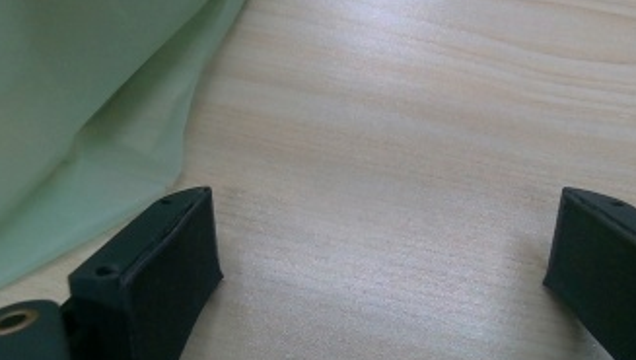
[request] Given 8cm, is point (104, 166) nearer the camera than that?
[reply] No
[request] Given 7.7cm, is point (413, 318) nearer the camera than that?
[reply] No
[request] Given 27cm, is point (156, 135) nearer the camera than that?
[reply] Yes
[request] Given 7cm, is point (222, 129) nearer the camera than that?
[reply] No
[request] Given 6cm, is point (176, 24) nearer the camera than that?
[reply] No
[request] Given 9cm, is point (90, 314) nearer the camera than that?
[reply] Yes
